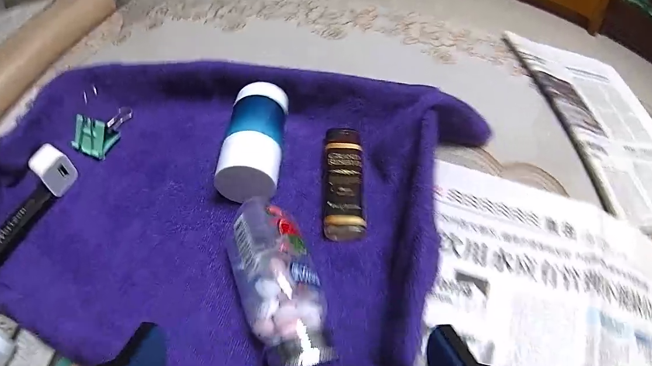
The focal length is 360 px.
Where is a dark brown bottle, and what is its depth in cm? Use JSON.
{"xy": [342, 212], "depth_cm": 19.7}
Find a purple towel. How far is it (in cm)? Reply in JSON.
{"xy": [128, 249], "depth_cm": 20.3}
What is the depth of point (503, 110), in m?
0.26
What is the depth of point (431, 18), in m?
0.35
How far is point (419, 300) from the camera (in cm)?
14.7
